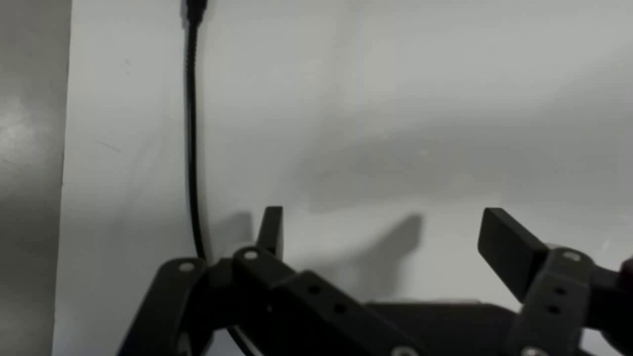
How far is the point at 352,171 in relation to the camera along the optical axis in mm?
182

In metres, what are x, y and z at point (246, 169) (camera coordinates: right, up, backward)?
(-0.035, 0.005, -0.177)

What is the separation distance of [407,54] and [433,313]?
0.391ft

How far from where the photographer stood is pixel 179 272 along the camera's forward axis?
0.104 meters

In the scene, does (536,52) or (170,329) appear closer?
(170,329)

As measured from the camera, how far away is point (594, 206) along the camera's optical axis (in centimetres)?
20.3

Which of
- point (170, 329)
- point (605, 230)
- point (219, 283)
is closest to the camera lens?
point (170, 329)

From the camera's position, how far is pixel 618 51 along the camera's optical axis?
0.582 feet

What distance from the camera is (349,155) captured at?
180 millimetres

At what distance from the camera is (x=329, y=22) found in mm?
160

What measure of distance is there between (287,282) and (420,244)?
124 millimetres

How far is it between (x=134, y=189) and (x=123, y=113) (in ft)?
0.119

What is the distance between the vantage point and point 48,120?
0.165 metres

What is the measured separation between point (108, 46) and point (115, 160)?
50 millimetres

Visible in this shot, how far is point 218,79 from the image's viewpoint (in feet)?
0.533

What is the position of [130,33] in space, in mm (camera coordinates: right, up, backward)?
(-79, 62, -153)

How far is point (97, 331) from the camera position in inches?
7.75

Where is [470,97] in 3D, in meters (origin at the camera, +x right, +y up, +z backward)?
(0.074, 0.040, -0.177)

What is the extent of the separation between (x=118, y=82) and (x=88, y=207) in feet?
0.207

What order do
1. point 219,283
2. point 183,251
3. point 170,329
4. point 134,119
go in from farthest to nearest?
point 183,251, point 134,119, point 219,283, point 170,329

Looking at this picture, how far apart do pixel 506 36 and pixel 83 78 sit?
19.1cm

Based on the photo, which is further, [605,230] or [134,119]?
[605,230]
